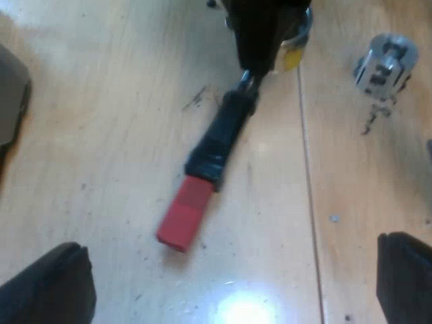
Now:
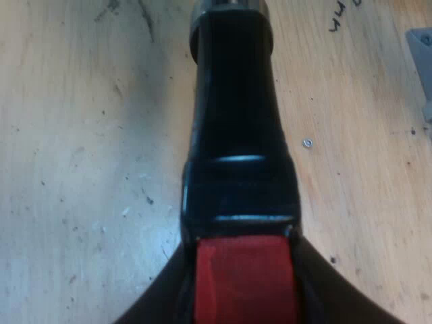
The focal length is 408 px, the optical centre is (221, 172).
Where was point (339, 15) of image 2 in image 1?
[371, 122]
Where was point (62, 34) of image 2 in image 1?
[157, 117]
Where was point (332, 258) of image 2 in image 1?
[347, 316]
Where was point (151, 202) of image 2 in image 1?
[204, 248]
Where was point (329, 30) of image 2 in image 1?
[361, 133]
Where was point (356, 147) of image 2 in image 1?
[376, 227]
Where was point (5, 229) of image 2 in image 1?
[94, 253]
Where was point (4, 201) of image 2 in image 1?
[97, 232]
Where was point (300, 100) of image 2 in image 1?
[332, 184]
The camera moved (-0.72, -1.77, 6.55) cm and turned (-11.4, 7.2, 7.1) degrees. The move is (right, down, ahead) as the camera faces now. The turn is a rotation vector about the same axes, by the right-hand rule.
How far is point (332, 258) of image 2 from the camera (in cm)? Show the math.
Same point in image 1: (347, 316)
Lens distortion: small
With the camera's turn undone = (347, 316) rotated by (11.4, -7.2, -7.1) degrees = (299, 215)
Disparity in y = 215 − 258 = -43 px
Pixels from centre = 215 − 172 = 43 px
Depth = (focal length × move down − pixels from centre × move ahead) / disparity = (408 × (-1.77) − 43 × 6.55) / (-43) = (-722.16 − 281.65) / (-43) = -1003.81 / (-43) = 23.3 cm
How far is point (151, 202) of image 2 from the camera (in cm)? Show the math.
Same point in image 1: (204, 248)
Lens distortion: small
With the camera's turn undone = (204, 248) rotated by (11.4, -7.2, -7.1) degrees = (157, 171)
Disparity in y = 171 − 202 = -31 px
Pixels from centre = 171 − 172 = -1 px
Depth = (focal length × move down − pixels from centre × move ahead) / disparity = (408 × (-1.77) − (-1) × 6.55) / (-31) = (-722.16 − (-6.55)) / (-31) = -715.61 / (-31) = 23.1 cm
